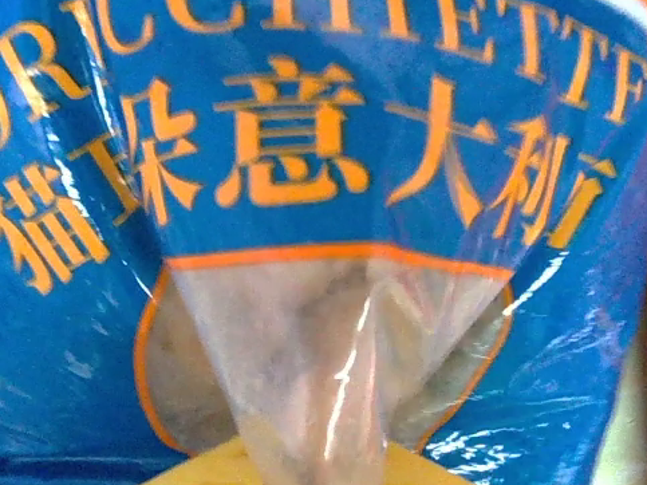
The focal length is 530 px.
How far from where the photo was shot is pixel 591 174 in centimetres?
8.6

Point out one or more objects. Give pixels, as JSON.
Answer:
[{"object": "blue-orange bag", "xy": [319, 141]}]

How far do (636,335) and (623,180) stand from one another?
0.231ft

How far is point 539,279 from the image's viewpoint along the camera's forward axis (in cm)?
8.8

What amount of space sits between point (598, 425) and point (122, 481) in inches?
3.47

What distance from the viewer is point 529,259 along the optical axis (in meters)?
0.09

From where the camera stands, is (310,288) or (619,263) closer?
(310,288)

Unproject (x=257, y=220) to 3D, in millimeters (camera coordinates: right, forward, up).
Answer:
(-9, 69, 3)

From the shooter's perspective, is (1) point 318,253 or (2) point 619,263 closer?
(1) point 318,253

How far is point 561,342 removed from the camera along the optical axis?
0.302 ft

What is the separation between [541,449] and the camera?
0.316 ft

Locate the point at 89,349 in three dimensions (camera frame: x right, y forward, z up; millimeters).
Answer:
(-38, 83, -17)

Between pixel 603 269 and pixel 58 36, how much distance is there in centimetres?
9.2

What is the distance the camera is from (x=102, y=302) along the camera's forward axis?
3.17 inches

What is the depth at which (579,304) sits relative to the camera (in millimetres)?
91

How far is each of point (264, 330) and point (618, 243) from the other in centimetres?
6.3

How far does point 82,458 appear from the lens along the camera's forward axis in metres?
0.09
